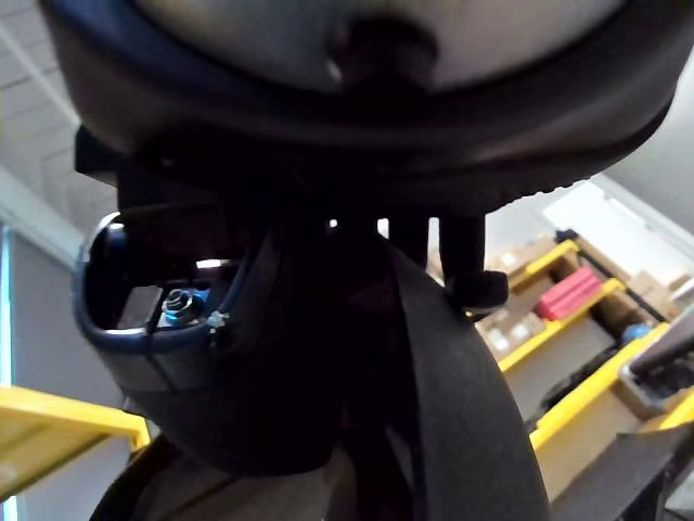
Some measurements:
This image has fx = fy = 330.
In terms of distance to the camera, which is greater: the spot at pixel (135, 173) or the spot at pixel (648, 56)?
Probably the spot at pixel (135, 173).
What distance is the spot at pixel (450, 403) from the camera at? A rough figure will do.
I'd estimate 2 inches.
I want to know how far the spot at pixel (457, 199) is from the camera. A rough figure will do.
3 inches from the camera.
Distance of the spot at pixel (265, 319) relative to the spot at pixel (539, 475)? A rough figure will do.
Close to 2 inches.
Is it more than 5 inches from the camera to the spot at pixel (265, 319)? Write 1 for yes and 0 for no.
0
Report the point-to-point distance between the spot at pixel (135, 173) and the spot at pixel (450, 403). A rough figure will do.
It's about 3 inches.
